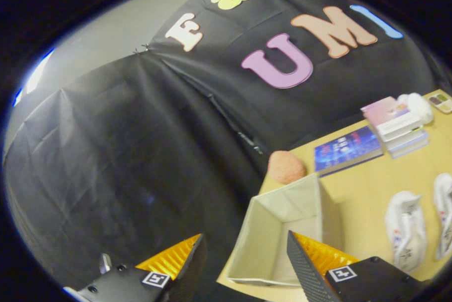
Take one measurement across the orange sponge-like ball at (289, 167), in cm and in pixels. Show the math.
True span ≈ 15.2 cm
Opposite edges: (267, 167), (304, 167)
Span in pixels = 304 − 267 = 37 px
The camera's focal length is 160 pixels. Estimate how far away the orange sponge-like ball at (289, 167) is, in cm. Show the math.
Distance from the camera = focal length × true span / span in pixels = 160 × 15.2 / 37 = 65.7 cm
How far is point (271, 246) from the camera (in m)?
0.41
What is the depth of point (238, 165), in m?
0.92
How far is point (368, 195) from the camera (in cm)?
35.3
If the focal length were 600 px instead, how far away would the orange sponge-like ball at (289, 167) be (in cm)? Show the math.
Distance from the camera = focal length × true span / span in pixels = 600 × 15.2 / 37 = 246.5 cm
